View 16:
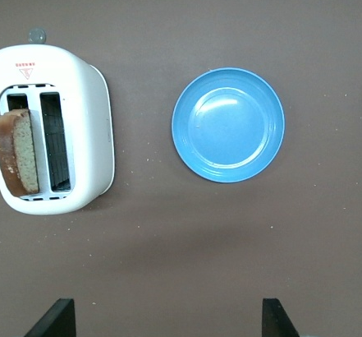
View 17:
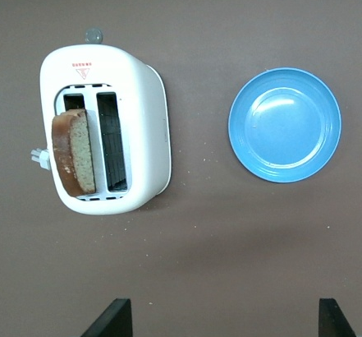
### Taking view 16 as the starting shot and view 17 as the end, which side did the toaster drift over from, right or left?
Left.

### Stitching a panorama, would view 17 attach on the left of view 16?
Yes.

